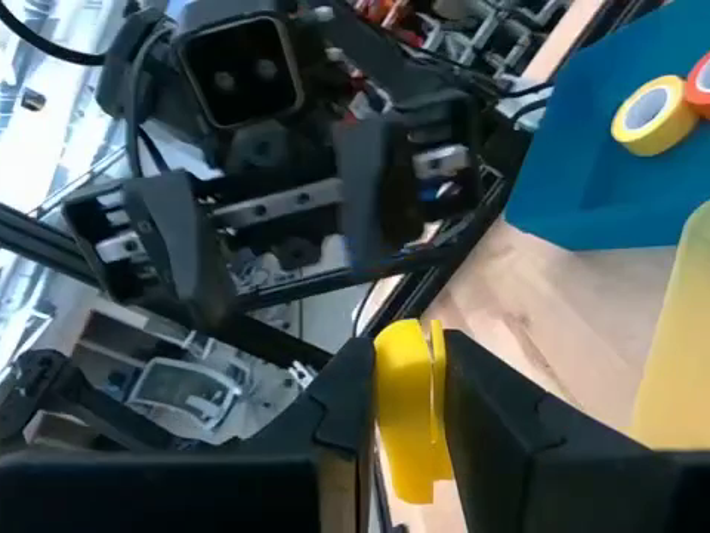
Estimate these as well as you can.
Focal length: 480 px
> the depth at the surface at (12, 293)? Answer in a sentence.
In camera coordinates, the surface at (12, 293) has a depth of 439.9 centimeters.
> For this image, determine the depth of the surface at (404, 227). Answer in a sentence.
The z-distance from the camera to the surface at (404, 227) is 20.5 centimeters.
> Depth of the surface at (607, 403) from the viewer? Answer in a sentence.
The range from the camera to the surface at (607, 403) is 33.5 centimeters.
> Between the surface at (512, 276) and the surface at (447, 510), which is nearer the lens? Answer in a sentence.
Of the surface at (512, 276) and the surface at (447, 510), the one nearer the lens is the surface at (447, 510).
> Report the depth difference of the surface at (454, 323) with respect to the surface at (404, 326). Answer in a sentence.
The extra depth of the surface at (454, 323) over the surface at (404, 326) is 43.8 centimeters.
